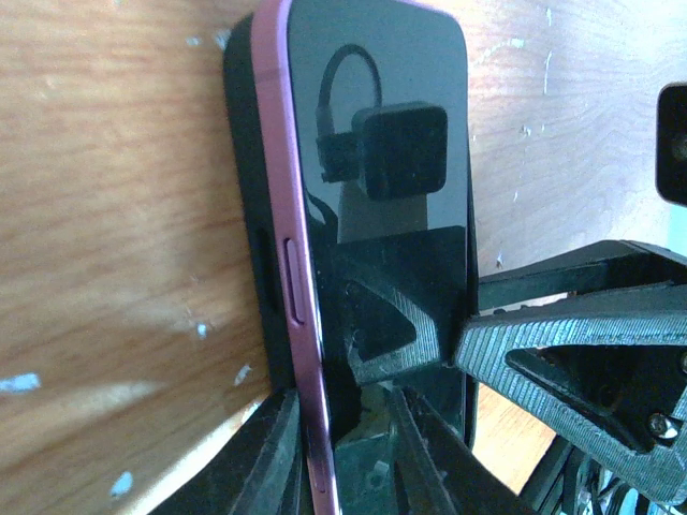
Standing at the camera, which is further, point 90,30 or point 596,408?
point 596,408

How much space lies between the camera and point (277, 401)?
0.08 metres

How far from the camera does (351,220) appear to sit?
0.09 metres

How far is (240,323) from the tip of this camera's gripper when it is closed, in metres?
0.03

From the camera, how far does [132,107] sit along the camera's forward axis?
7.4cm

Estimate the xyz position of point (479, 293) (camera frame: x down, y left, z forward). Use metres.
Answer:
(0.012, -0.050, 0.150)

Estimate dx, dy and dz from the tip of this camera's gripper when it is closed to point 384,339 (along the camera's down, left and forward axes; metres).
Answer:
(-0.015, -0.010, 0.011)

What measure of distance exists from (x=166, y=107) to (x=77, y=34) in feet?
0.06

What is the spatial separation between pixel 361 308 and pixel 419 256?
0.079 ft

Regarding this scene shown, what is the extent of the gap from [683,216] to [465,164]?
59.4 centimetres

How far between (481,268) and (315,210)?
11.5 centimetres

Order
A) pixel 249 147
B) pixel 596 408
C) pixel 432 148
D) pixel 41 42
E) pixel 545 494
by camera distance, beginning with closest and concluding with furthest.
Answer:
pixel 41 42, pixel 249 147, pixel 432 148, pixel 596 408, pixel 545 494

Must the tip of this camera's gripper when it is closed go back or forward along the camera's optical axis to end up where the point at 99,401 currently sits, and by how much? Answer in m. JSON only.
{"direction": "back", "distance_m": 0.018}

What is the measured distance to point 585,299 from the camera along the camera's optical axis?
0.12 meters

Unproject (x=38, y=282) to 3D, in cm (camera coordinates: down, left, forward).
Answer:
(0.4, 4.9, 6.8)

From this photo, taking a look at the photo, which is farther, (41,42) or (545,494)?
(545,494)

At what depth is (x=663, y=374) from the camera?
123 millimetres

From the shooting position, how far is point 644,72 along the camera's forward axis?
328 millimetres

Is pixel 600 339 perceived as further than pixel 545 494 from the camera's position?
No

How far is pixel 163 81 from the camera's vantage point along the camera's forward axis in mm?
77

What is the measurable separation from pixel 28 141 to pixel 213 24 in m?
0.04

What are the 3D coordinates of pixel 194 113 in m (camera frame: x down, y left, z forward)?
(-0.028, 0.028, 0.082)

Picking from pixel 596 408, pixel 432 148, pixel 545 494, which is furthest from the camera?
pixel 545 494

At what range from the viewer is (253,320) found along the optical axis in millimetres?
99

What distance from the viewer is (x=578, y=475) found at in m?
0.32

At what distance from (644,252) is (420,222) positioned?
9.8 centimetres

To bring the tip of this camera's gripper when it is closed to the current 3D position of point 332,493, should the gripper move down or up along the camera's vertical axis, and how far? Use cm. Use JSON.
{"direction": "down", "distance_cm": 2.1}
